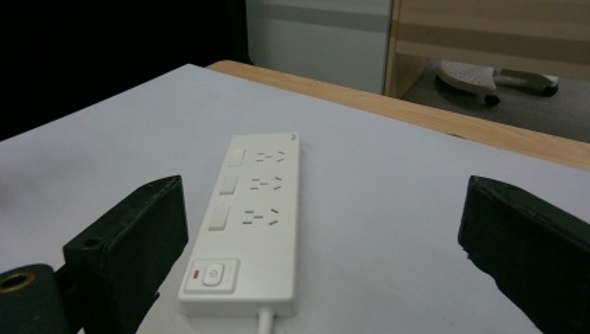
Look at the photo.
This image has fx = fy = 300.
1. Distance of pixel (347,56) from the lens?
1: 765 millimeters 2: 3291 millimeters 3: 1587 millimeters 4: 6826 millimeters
3: 1587 millimeters
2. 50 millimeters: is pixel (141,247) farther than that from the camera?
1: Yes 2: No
1: Yes
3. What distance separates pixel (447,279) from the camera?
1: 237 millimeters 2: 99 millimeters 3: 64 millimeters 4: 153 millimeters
1: 237 millimeters
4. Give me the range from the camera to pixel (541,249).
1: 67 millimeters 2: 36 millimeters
1: 67 millimeters
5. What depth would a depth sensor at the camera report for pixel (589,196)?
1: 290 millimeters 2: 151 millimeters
1: 290 millimeters
